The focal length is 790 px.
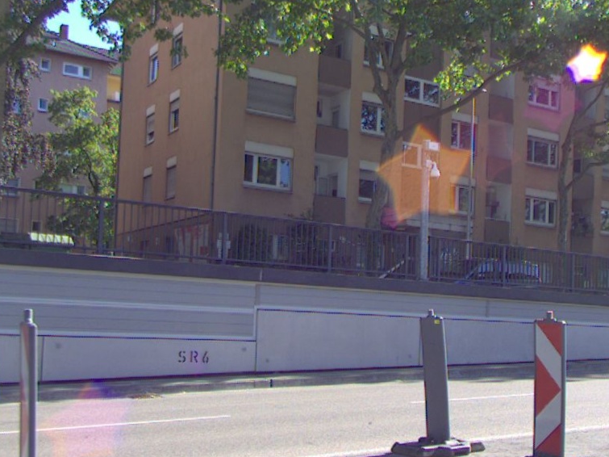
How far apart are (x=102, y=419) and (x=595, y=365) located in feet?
42.3

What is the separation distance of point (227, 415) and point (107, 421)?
1.39 m

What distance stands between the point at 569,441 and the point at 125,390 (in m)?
7.65

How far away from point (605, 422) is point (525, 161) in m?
30.9

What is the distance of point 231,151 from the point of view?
30358 mm

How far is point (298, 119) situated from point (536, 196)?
15.3 m

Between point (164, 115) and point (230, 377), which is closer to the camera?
point (230, 377)

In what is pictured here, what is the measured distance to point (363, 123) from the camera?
1325 inches

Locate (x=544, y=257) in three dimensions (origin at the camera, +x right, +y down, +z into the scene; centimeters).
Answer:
(1166, 140, 3884)

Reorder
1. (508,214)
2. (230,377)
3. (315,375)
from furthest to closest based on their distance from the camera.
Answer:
1. (508,214)
2. (315,375)
3. (230,377)

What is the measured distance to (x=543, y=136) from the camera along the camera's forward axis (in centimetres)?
3906

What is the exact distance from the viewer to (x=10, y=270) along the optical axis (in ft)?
42.2

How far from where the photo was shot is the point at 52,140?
169ft

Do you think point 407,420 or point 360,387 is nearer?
point 407,420

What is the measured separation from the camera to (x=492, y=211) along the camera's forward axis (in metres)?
37.9

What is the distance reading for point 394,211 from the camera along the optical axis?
32.1 m

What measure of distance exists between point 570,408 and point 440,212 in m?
23.0

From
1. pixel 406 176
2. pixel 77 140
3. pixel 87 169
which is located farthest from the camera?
pixel 87 169

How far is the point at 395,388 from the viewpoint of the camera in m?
12.8

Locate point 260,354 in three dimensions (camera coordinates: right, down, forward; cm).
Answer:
(-84, 232, 1514)

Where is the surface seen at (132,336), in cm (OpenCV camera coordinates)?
(-302, 183, 1382)

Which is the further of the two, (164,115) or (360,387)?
(164,115)

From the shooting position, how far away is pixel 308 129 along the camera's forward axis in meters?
32.2
